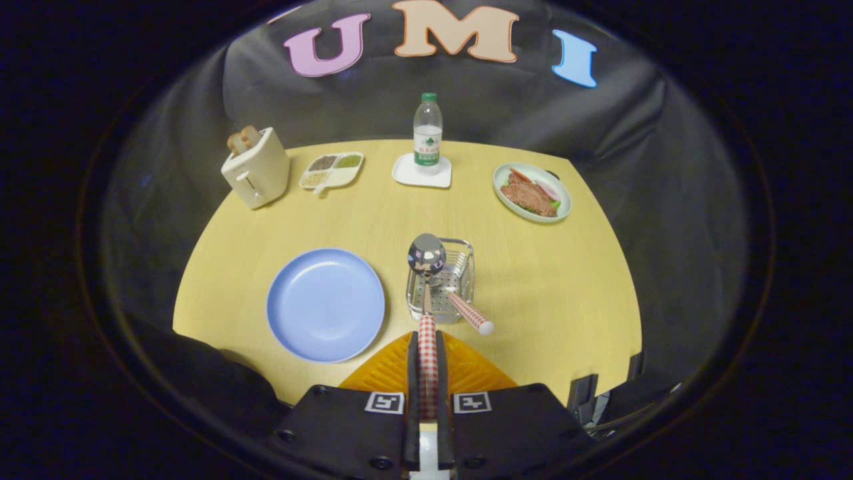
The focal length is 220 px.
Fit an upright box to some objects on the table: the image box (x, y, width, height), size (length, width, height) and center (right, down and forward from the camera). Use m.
1. blue plate: [267, 249, 118, 114], [0.210, 0.207, 0.018], [-0.170, 0.114, 0.304] m

